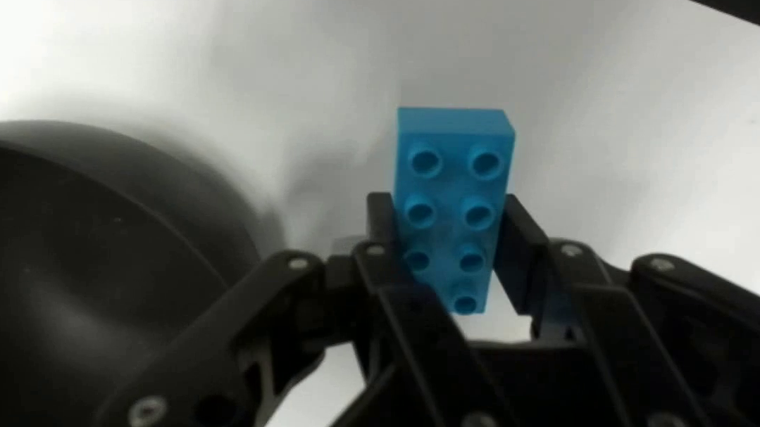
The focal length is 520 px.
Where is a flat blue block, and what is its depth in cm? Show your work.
Location: (455, 184)
Endpoints: (393, 206), (501, 213)
Size in the image = sqrt((501 - 393)^2 + (213 - 206)^2) = 108 px
Actual size ≈ 3.2 cm
Distance = focal length * actual size / size in the image = 520 * 3.2 / 108 = 15.4 cm
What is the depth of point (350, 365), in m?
0.263
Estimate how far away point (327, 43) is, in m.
0.184
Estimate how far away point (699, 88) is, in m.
0.169
